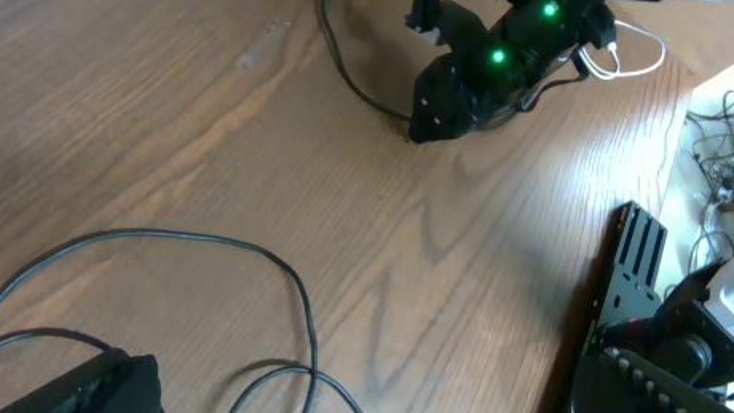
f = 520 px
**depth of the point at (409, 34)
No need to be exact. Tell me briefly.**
The camera is 594 mm from the point at (409, 34).

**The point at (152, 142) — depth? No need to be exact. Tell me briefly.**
428 mm.

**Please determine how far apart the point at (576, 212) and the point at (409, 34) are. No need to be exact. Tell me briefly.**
About 283 mm.

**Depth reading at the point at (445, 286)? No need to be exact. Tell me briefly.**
Roughly 490 mm from the viewpoint.

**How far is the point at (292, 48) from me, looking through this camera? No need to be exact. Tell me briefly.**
521 mm, roughly.

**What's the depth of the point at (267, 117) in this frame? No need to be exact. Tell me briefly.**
I'd say 480 mm.

